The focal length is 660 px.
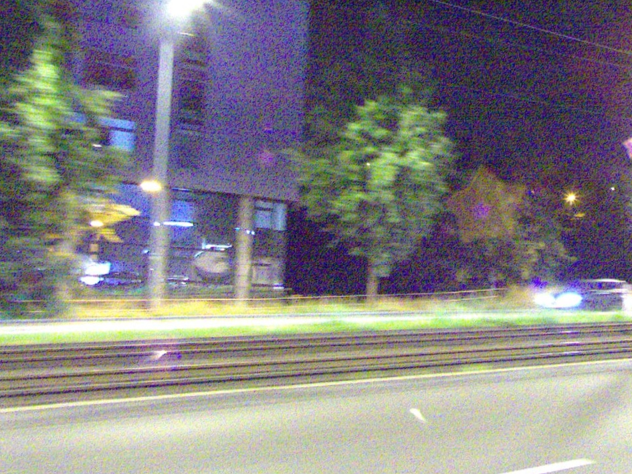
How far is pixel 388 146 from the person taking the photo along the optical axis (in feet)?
98.3

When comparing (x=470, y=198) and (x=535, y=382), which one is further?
(x=470, y=198)

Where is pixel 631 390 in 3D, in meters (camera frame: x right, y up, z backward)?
(3.84, -1.79, -7.75)

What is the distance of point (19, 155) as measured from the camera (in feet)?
76.3

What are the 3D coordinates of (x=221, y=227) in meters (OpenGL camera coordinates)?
(-5.69, 0.51, -40.38)

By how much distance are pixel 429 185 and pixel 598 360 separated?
22.8 metres

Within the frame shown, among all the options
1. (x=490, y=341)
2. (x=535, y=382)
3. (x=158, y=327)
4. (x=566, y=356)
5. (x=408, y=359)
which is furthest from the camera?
(x=158, y=327)

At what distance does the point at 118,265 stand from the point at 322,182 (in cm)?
1341

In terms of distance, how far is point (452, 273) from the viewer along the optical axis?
4089 centimetres

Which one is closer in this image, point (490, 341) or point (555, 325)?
point (490, 341)

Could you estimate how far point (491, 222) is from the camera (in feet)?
134

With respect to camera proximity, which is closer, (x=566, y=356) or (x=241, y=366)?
(x=241, y=366)

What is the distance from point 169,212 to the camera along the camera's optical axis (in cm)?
3911

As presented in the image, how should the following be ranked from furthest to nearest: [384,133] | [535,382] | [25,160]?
[384,133]
[25,160]
[535,382]

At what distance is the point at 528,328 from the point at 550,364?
621 centimetres

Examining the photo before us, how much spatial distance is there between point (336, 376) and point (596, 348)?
5.90m

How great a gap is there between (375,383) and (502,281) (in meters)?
36.7

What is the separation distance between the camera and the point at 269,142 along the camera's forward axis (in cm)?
4110

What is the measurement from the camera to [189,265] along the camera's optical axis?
39618mm

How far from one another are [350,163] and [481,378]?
69.9 ft

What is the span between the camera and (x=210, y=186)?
40.1 metres

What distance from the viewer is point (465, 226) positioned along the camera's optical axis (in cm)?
4163

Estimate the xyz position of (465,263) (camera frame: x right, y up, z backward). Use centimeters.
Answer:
(971, -161, -4233)
